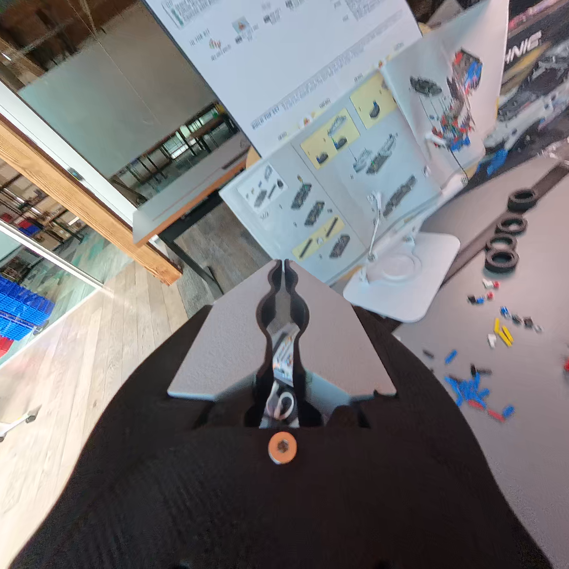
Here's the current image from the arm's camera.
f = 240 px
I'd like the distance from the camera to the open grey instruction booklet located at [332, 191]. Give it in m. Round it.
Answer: Approx. 0.33 m
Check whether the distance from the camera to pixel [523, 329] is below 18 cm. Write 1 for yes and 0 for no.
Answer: 0
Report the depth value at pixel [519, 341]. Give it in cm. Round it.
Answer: Approx. 35 cm
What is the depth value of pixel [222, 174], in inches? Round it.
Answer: Approx. 56 in
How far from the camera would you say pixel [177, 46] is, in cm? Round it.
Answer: Approx. 28 cm
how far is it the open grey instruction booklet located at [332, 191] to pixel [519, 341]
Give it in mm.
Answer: Approx. 347 mm
